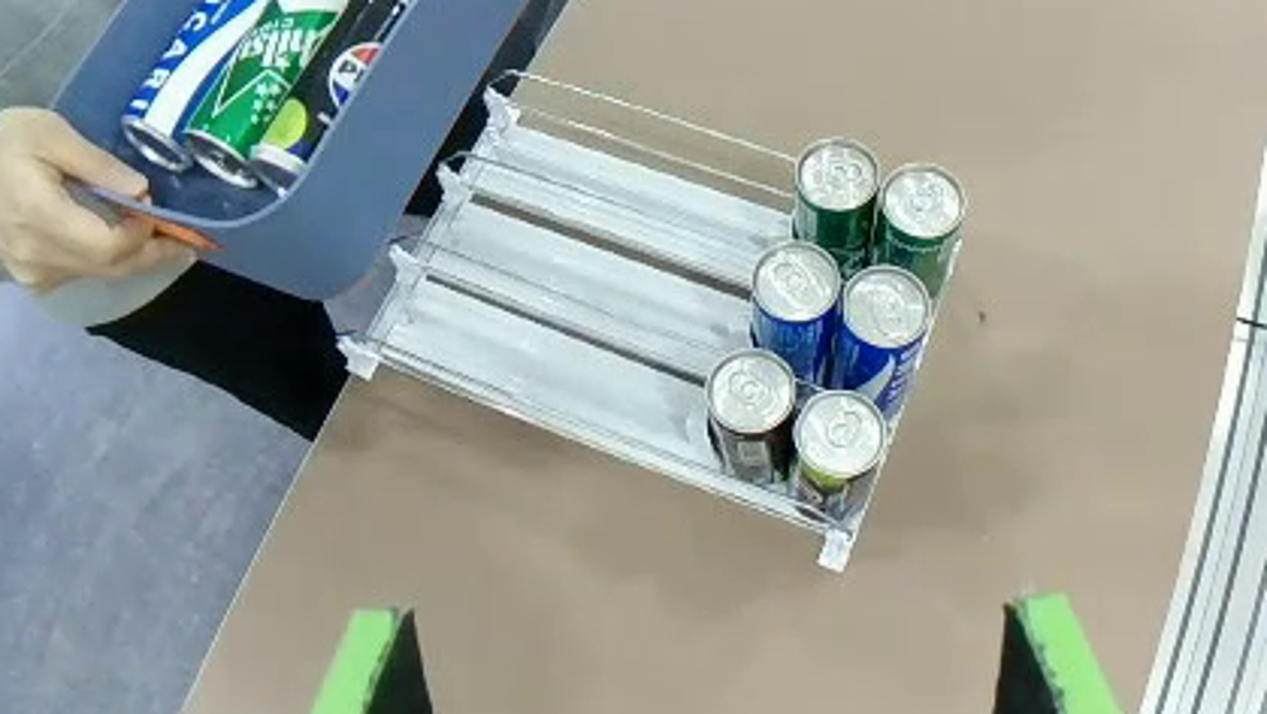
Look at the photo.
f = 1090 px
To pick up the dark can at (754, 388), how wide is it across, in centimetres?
I'd put it at 4.6 centimetres.

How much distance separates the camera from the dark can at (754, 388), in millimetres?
Its depth is about 613 millimetres.

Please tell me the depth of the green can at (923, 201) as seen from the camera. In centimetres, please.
The depth is 64.1 centimetres.

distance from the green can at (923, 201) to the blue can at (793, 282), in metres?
Roughly 0.095 metres.

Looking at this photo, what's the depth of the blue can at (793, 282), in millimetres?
About 622 millimetres.

